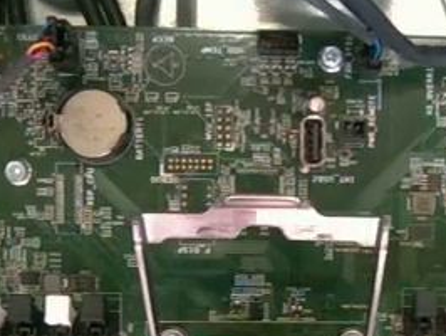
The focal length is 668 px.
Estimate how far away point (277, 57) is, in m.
0.203
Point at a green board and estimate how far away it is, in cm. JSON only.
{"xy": [444, 155], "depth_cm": 20.7}
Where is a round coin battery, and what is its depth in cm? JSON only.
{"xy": [93, 123], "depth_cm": 19.5}
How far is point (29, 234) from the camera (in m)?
0.202
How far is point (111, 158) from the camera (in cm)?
20.1
